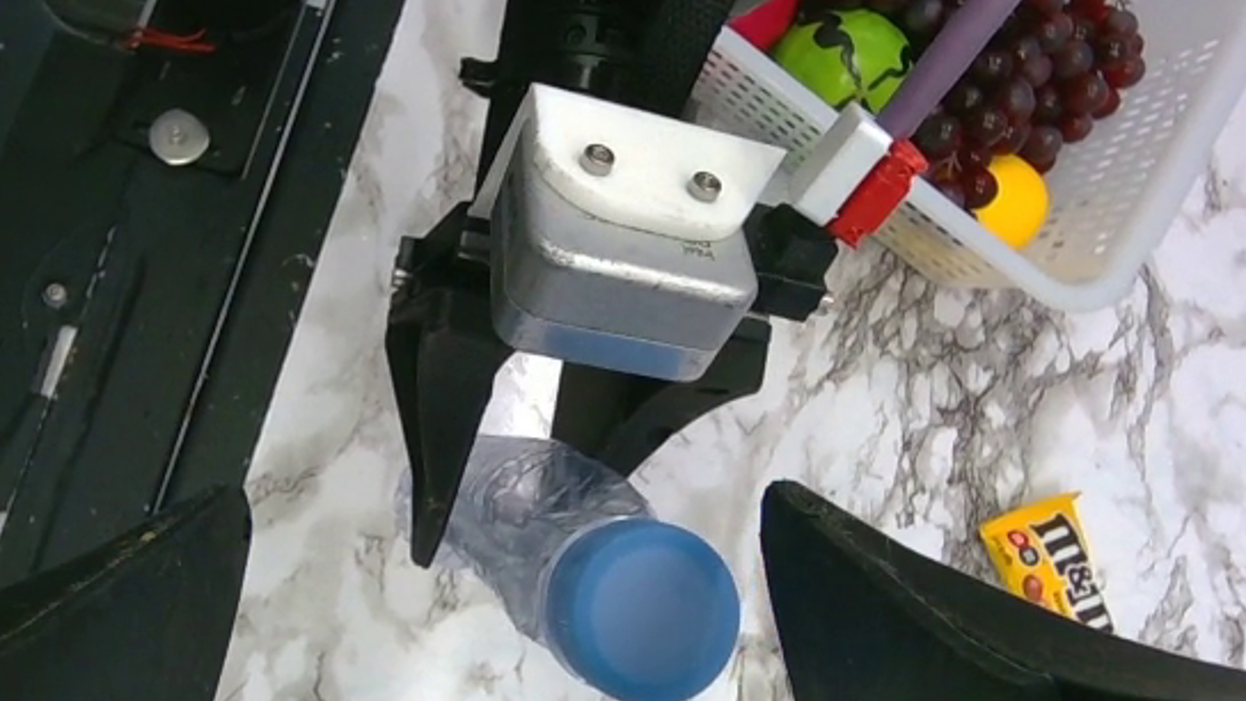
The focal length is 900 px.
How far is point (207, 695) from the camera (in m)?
0.13
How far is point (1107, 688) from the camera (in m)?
0.06
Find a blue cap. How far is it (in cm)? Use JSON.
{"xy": [640, 594], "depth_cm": 15.4}
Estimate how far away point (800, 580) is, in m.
0.13
